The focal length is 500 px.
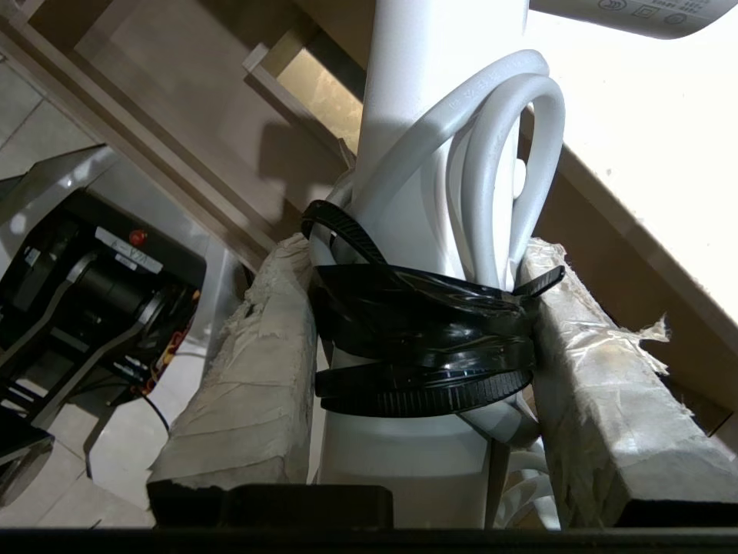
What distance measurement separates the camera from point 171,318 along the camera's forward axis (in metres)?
0.86

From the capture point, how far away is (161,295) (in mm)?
847

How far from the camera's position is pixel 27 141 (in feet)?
3.51

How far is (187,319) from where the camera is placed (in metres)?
0.87

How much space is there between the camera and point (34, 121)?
1066mm

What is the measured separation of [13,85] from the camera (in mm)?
1050

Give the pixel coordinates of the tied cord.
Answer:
[498,154]
